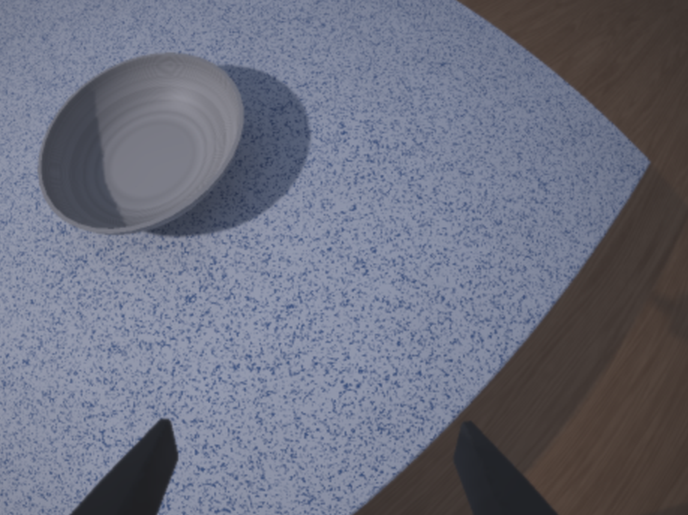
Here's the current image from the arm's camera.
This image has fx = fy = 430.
1. Tell me which of the spot at pixel x=556, y=120 and the spot at pixel x=406, y=285 sits nearer to the lens.
[A] the spot at pixel x=406, y=285
[B] the spot at pixel x=556, y=120
A
2. Which is closer to where the photo was taken from, the spot at pixel x=282, y=499 or the spot at pixel x=442, y=256?
[A] the spot at pixel x=282, y=499
[B] the spot at pixel x=442, y=256
A
3. What's the range from the camera to the bowl located at x=140, y=144?
[A] 2958 mm
[B] 1378 mm
[C] 299 mm
[D] 642 mm
C
4. I'd like to know the distance between the spot at pixel x=338, y=14 and the bowl located at x=140, y=144.
[A] 224 mm
[B] 361 mm
A
5. What's the range from the camera to the spot at pixel x=318, y=172?
[A] 303 mm
[B] 163 mm
A
6. How far off is the spot at pixel x=633, y=428 from whoever took this picture?
[A] 881 mm
[B] 1360 mm
[C] 3241 mm
[D] 2100 mm
A
